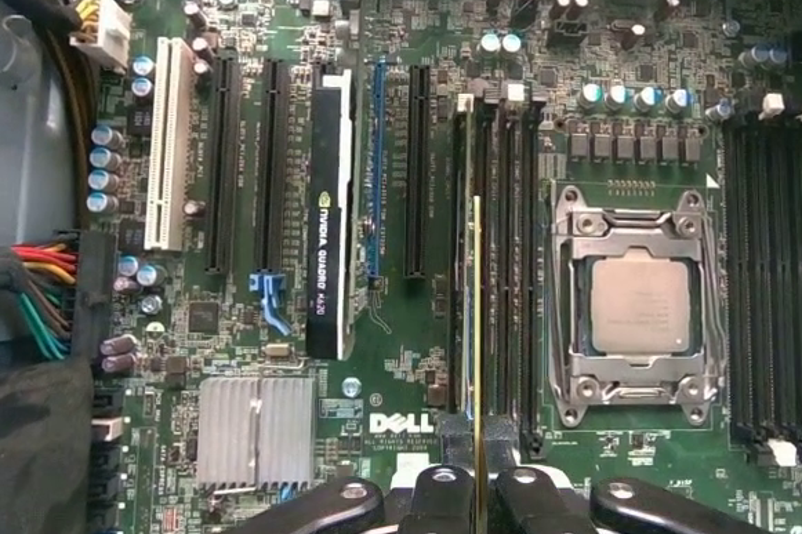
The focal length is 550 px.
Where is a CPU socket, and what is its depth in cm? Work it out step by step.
Position in the image: (641, 305)
Edge pixels: (634, 210), (634, 404)
Size in pixels = 404 - 210 = 194 px
Actual size ≈ 8.4 cm
Distance = focal length × actual size / size in pixels = 550 × 8.4 / 194 = 23.8 cm
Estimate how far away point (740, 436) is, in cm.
23.6
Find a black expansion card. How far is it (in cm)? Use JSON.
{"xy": [329, 224], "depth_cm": 16.3}
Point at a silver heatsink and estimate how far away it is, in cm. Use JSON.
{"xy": [256, 428], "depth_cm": 21.5}
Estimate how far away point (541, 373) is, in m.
0.23
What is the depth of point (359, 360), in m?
0.23
